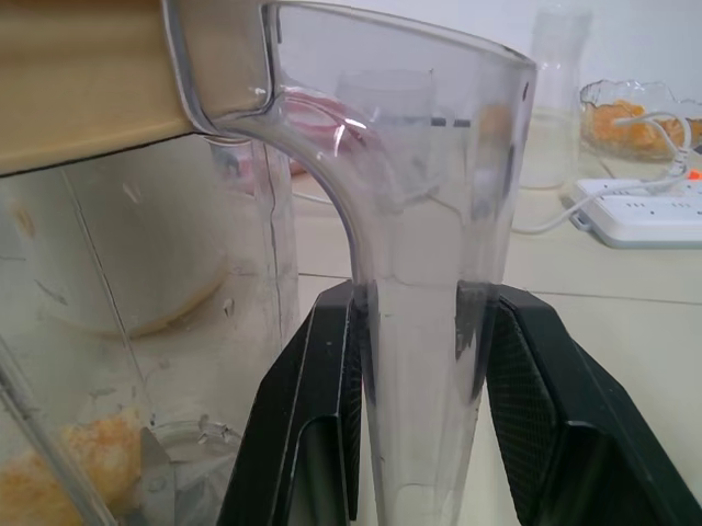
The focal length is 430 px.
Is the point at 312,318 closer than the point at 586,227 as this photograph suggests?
Yes

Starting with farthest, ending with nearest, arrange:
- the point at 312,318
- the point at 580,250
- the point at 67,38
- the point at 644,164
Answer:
the point at 644,164
the point at 580,250
the point at 312,318
the point at 67,38

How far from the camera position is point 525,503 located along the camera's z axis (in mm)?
67

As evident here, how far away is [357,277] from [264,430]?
3.3 centimetres

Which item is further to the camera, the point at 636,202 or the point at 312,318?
the point at 636,202

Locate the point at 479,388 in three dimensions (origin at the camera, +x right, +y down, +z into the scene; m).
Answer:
(0.028, 0.027, 0.091)

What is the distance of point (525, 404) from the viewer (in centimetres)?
6.5

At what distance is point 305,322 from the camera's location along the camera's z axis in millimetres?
72

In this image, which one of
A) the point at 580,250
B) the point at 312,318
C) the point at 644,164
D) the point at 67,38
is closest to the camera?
the point at 67,38

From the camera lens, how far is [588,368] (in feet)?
0.211

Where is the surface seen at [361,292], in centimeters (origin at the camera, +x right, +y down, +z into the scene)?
(0.3, 0.5, 7.9)

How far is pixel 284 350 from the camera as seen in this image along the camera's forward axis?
0.068 m

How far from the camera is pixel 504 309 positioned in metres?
0.075

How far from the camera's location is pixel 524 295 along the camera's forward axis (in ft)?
0.257

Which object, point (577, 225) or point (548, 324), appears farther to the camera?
point (577, 225)

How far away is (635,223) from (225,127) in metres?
0.399

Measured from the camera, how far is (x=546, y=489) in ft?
0.202

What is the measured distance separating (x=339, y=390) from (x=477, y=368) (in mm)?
37

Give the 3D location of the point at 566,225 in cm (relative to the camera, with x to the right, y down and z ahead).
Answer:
(20.5, -3.5, 39.7)

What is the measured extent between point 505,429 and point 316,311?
3.8cm

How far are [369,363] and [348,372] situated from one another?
18mm

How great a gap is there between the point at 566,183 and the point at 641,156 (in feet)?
0.481

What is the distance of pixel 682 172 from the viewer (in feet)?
1.353
